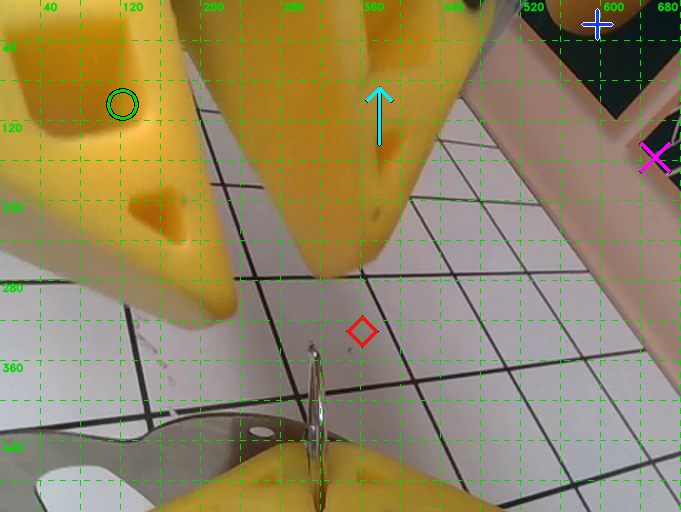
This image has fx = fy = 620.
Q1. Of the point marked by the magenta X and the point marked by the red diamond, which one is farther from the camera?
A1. The point marked by the magenta X.

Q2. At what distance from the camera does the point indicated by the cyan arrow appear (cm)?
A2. 7.1 centimeters.

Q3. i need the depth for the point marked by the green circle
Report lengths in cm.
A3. 6.3 centimeters.

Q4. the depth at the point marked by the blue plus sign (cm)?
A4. 72.3 centimeters.

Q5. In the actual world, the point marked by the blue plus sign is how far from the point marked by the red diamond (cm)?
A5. 49.4 centimeters.

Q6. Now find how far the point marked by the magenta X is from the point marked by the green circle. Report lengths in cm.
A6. 70.6 centimeters.

